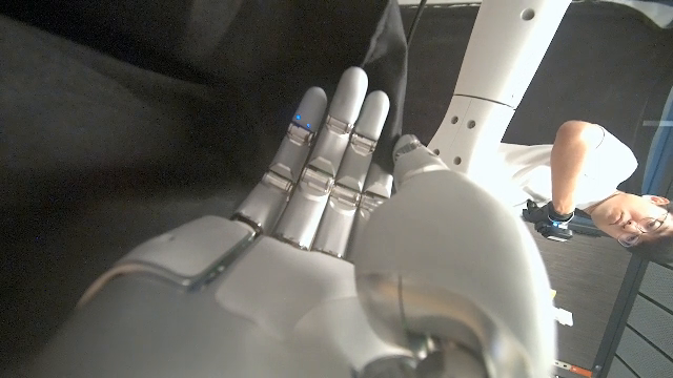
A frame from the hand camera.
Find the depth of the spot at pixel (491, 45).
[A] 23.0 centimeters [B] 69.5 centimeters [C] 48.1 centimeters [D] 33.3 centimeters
A
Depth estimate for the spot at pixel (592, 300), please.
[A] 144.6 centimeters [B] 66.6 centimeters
A
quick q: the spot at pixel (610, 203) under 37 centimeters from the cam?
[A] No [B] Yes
A
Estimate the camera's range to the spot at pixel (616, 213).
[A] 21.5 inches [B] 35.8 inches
B
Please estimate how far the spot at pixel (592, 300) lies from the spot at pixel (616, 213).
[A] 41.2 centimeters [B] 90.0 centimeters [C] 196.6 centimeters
B
